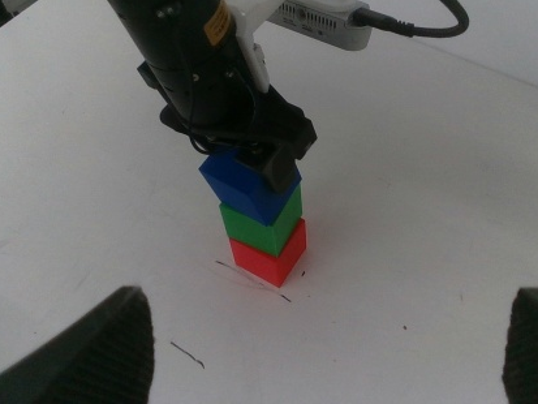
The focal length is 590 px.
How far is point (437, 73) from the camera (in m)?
0.700
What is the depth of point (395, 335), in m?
0.506
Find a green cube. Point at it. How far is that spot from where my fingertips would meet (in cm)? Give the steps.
Where the fingertips would meet: at (327, 331), depth ~ 11.9 cm
Green cube: at (263, 236), depth ~ 48.0 cm
Ahead = object depth - fingertip depth = 48.0 - 11.9 = 36.1 cm
Right of the fingertips ~ -3.0 cm
Down from the fingertips ~ 2.0 cm
Total distance = sqrt(ahead**2 + right**2 + down**2) = sqrt(36.1**2 + (-3.0)**2 + 2.0**2) = 36.3 cm
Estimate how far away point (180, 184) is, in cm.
61.7
